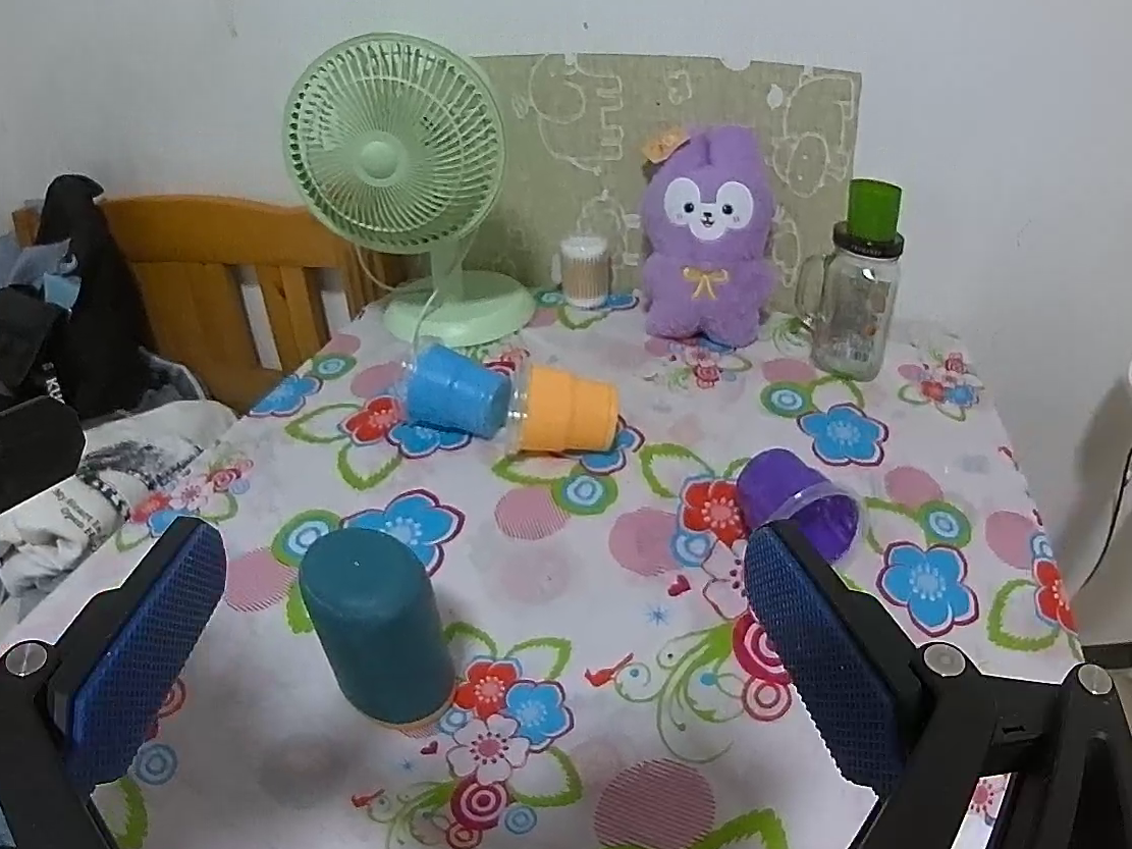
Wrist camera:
<question>Numbering them 1 and 2 from the right in this photo, which gets number 1, the purple plush toy or the green lid?</question>
<answer>the green lid</answer>
<question>If the arm on the image's right takes whichever of the two is further right, which does it take, the orange cup seen at column 570, row 413 or the purple cup seen at column 779, row 486?</question>
<answer>the purple cup</answer>
<question>Starting at the orange cup seen at column 570, row 413 and applying the offset to the green lid twice, on which side of the green lid do you land, left or right?</question>
<answer>right</answer>
<question>Which would a tape measure from the camera show a bigger reading for, the purple cup seen at column 779, row 486 or the green fan?</question>
<answer>the green fan</answer>
<question>If a detector's box slid from the green fan onto the purple plush toy by mistake, did it slide right or left?</question>
<answer>right</answer>
<question>Seen from the camera, does reaching the green fan from its right put the hand between the purple cup seen at column 779, row 486 and the green fan?</question>
<answer>yes</answer>
